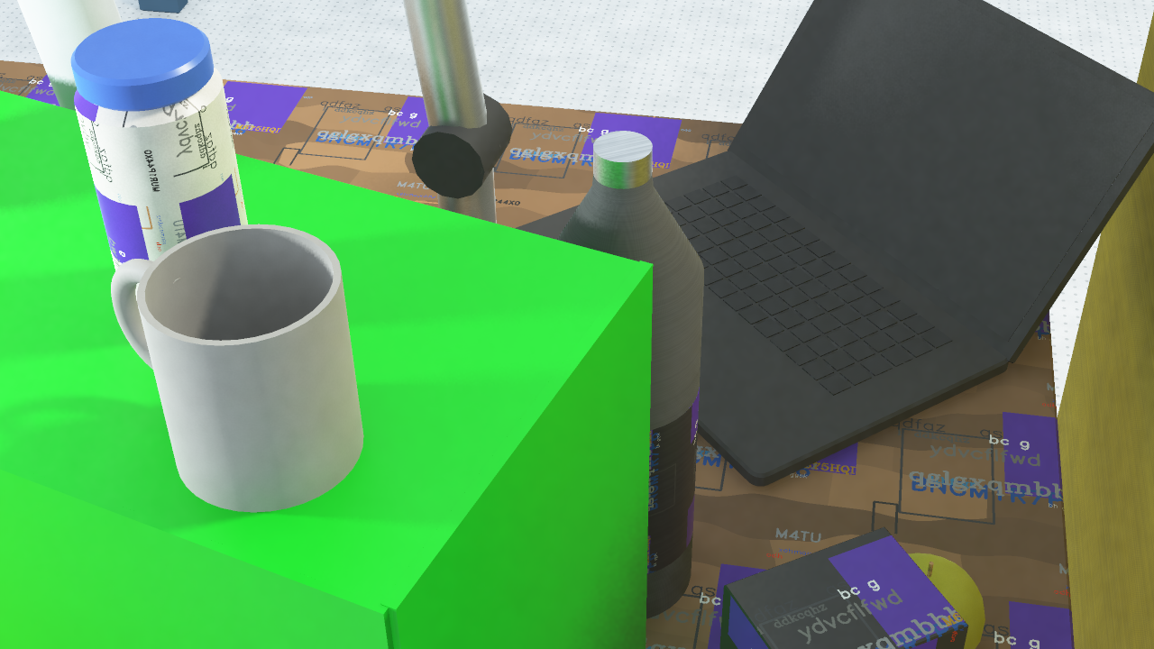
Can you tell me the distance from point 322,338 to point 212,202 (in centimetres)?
12.2

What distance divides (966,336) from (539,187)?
388 millimetres

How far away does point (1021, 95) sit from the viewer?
114.3cm

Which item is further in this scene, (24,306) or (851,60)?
(851,60)

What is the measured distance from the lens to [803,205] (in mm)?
1270

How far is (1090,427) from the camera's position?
1.36 metres

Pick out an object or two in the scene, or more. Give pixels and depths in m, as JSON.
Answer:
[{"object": "mug", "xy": [252, 391], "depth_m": 0.580}]

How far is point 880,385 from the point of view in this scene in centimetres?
109.3

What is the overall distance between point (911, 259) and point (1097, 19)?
1895 millimetres

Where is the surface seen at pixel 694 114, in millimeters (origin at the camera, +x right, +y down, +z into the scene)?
(199, -354, 2622)

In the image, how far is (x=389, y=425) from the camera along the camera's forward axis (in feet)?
2.16

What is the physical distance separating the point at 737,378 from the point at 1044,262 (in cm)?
23.4

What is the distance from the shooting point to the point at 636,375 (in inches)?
30.15

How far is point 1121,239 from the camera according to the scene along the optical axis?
1.30 m

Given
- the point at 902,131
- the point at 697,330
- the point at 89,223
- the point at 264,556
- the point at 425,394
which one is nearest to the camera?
the point at 264,556

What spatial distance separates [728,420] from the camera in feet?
3.50

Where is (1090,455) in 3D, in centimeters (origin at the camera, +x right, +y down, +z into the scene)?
(44.4, 11.3, 134.2)

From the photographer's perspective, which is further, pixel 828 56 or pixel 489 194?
pixel 828 56
